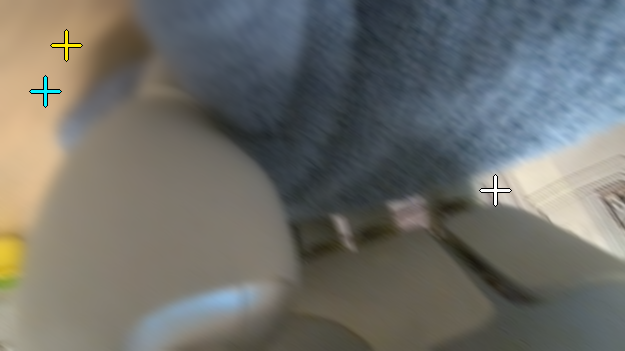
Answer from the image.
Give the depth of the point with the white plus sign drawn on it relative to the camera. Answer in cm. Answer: 45.3cm.
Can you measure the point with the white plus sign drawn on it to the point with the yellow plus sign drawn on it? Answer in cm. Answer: 47.2cm.
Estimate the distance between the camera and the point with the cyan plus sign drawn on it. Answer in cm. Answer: 11.8cm.
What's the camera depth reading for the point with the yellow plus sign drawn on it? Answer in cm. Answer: 10.2cm.
